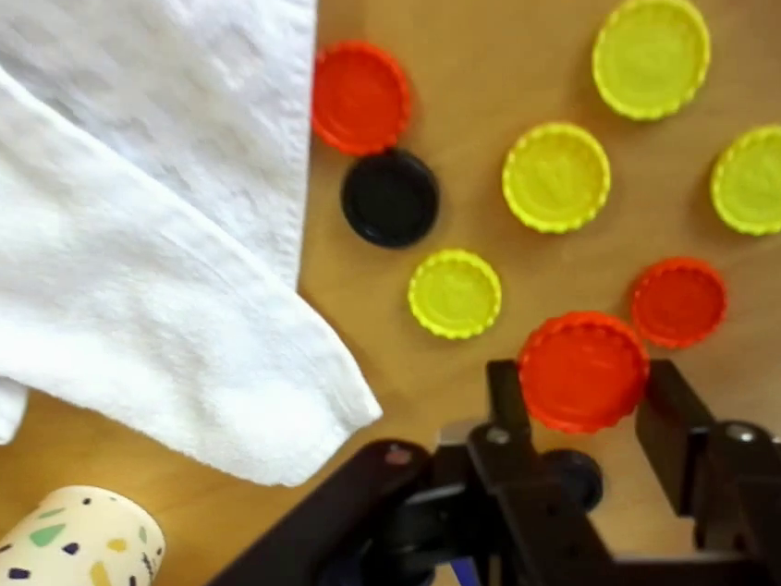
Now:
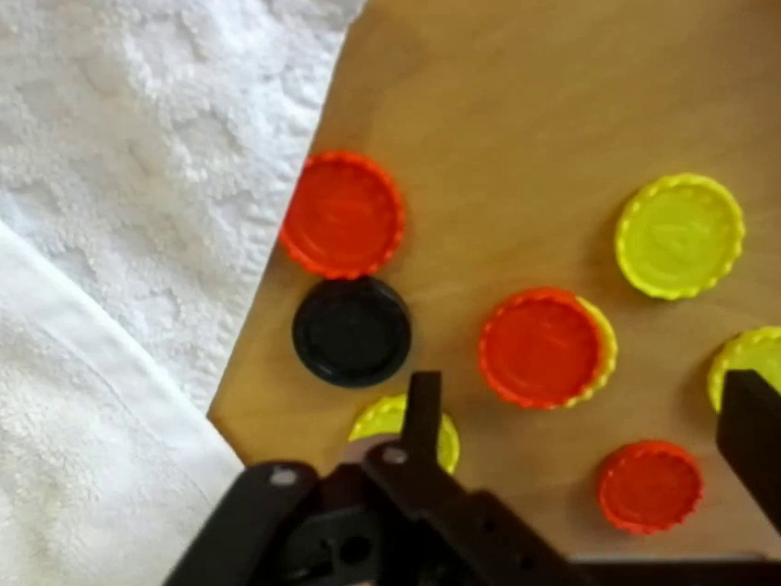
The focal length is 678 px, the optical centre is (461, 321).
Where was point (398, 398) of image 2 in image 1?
[440, 253]
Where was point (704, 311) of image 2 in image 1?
[691, 123]
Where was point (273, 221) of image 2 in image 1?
[302, 112]
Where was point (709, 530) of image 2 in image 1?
[741, 336]
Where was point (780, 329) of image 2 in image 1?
[768, 127]
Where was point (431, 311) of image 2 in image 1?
[450, 169]
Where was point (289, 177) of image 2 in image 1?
[304, 70]
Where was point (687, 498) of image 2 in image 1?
[714, 309]
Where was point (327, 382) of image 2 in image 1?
[380, 247]
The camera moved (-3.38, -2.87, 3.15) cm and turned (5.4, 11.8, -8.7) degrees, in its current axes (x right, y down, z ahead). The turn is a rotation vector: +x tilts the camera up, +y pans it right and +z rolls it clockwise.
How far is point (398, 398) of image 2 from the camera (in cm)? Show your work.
In image 1: (440, 253)
Lens distortion: small
Corrected for the turn = (440, 253) rotated by (-5.4, -11.8, 8.7) degrees = (304, 303)
Disparity in y = 303 − 398 = -95 px
Pixels from centre = 303 − 321 = -18 px
Depth = (focal length × move down − pixels from centre × move ahead) ÷ disparity = (678 × (-2.87) − (-18) × 3.15) ÷ (-95) = (-1945.86 − (-56.7)) ÷ (-95) = -1889.16 ÷ (-95) = 19.9 cm
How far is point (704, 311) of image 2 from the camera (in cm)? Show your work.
In image 1: (691, 123)
Lens distortion: small
Corrected for the turn = (691, 123) rotated by (-5.4, -11.8, 8.7) degrees = (561, 223)
Disparity in x = 561 − 704 = -143 px
Pixels from centre = 561 − 461 = 100 px
Depth = (focal length × move right − pixels from centre × move ahead) ÷ disparity = (678 × (-3.38) − 100 × 3.15) ÷ (-143) = (-2291.64 − 315) ÷ (-143) = -2606.64 ÷ (-143) = 18.2 cm
